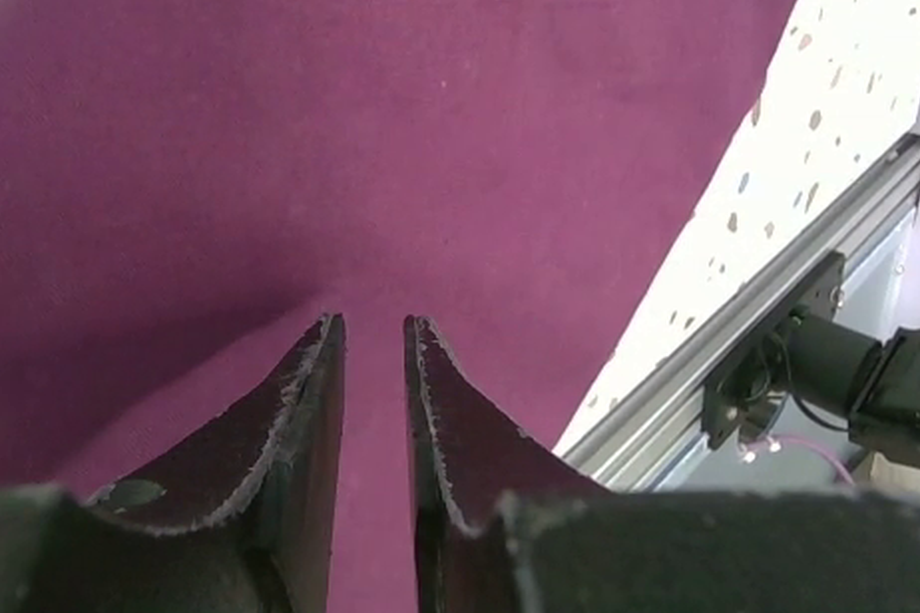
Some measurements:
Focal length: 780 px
### How far in the gripper's pointing direction does the fabric at pixel (395, 28) lie beyond the fingertips?
2.1 inches

